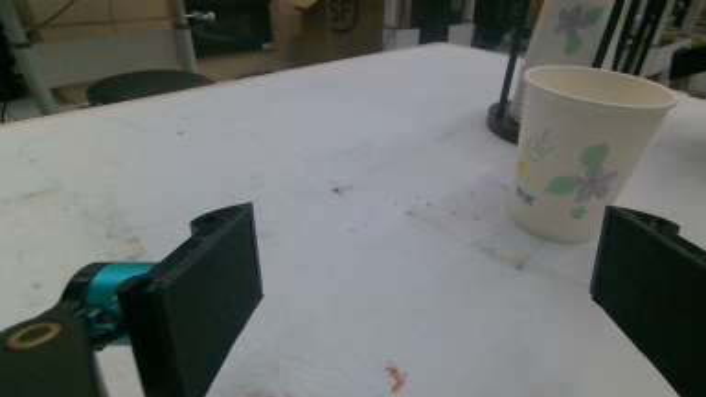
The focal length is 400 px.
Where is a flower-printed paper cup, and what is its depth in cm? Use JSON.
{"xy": [583, 153], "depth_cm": 18.8}
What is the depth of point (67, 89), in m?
1.443
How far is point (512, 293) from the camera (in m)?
0.187
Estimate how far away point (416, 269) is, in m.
0.198
